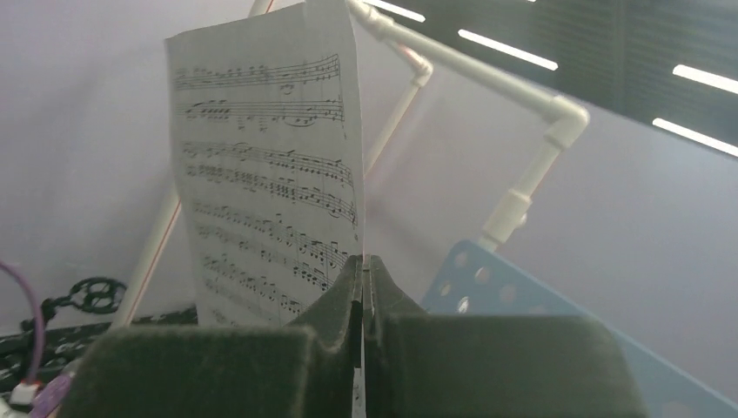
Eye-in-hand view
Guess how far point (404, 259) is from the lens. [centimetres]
79.1 cm
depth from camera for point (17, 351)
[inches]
27.9 in
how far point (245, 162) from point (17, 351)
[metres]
0.858 m
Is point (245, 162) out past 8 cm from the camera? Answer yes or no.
yes
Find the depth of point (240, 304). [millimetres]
199 mm
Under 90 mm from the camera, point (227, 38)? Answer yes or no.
no
